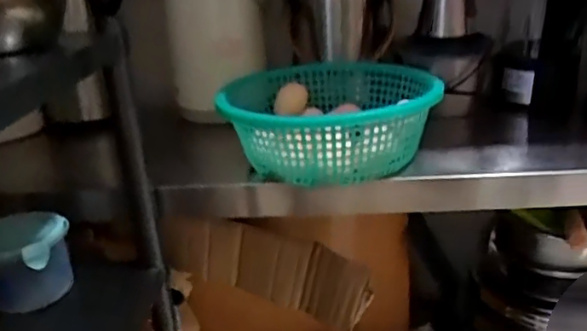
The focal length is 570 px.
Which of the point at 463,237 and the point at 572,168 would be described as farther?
the point at 463,237

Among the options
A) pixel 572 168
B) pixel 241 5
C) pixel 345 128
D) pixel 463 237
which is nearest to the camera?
pixel 345 128

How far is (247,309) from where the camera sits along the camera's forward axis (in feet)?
3.151

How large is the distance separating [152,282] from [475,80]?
57.9cm

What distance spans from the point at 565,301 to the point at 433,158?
32.0 centimetres

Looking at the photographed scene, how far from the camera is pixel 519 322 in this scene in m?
0.872

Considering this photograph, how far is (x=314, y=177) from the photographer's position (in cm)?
67.9

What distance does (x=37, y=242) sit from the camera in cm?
63.3

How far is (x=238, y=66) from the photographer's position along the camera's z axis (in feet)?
3.042

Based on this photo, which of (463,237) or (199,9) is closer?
(199,9)

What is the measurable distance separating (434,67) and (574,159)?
0.861 ft

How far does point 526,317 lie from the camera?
0.869 meters

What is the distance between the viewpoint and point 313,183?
0.685 m

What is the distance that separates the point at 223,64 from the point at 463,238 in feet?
1.638

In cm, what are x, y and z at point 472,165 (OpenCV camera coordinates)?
(23.0, -0.1, 73.0)

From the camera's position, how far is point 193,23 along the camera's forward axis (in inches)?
35.59

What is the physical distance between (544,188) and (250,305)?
506 millimetres

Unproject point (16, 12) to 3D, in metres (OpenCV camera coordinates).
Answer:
(-0.247, -0.136, 0.530)

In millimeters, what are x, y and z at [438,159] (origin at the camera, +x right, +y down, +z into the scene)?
(190, -7, 745)

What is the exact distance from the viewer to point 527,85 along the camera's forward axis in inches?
36.89

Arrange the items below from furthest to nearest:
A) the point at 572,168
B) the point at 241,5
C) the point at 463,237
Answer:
the point at 463,237 → the point at 241,5 → the point at 572,168

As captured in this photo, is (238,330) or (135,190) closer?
(135,190)

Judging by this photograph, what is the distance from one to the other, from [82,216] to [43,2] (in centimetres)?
29.1
